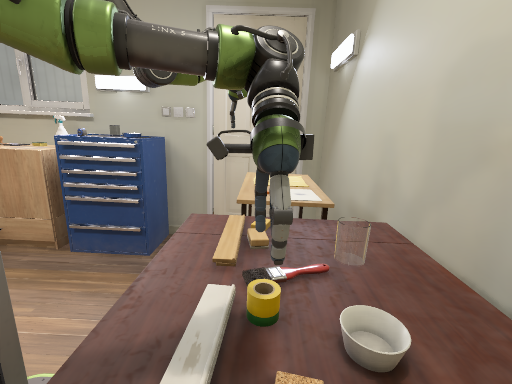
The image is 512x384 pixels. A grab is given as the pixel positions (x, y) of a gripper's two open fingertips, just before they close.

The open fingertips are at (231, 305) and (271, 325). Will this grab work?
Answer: No

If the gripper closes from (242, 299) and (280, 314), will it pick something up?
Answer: Yes

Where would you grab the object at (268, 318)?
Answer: [[241, 301], [285, 304]]

